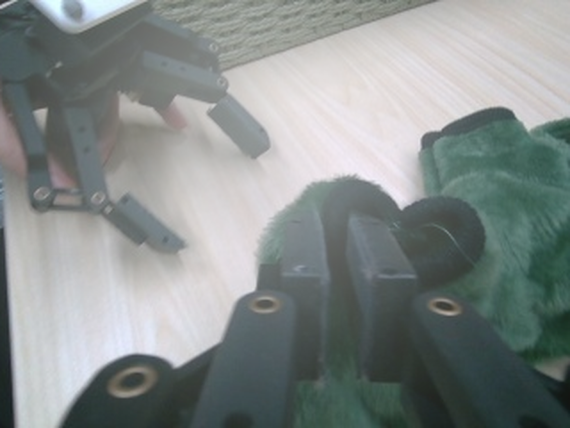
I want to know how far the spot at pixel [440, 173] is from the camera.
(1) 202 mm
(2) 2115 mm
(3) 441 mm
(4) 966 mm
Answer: 1
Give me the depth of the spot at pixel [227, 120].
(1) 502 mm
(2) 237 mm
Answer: 2
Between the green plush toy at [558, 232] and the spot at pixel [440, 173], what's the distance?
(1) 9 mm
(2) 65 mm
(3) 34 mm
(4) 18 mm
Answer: 2
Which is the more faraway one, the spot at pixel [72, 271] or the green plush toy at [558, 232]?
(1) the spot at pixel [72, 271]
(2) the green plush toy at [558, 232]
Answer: 1
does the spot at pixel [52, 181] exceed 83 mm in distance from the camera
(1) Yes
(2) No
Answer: 1
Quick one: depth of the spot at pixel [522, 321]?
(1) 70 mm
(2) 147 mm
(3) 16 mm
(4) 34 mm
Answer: 2
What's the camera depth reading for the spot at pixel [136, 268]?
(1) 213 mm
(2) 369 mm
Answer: 1
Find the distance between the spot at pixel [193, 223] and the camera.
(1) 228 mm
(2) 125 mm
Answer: 1
